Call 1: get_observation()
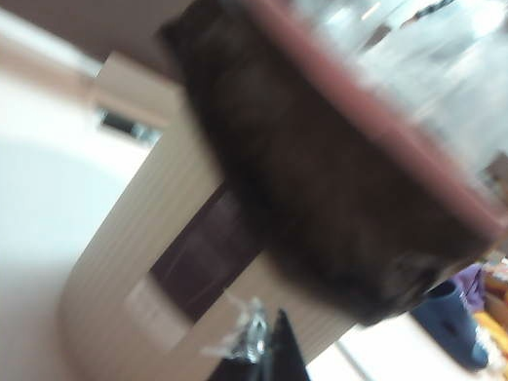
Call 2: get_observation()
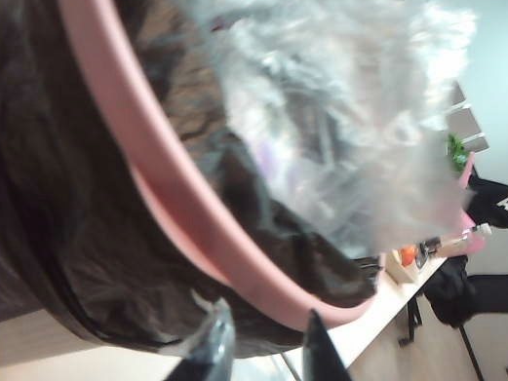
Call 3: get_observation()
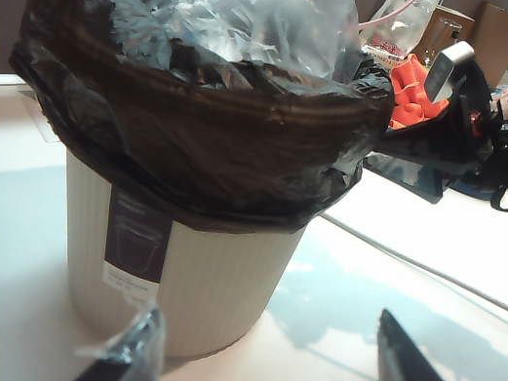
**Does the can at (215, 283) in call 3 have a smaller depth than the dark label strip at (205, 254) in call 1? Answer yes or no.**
No

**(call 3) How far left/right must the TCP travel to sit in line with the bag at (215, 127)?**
Left by 42 mm

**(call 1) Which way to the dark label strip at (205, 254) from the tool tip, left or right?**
Left

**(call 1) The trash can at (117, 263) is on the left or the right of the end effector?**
Left

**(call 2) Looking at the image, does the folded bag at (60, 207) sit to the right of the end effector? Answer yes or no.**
No

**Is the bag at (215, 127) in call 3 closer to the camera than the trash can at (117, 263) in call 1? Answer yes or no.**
Yes

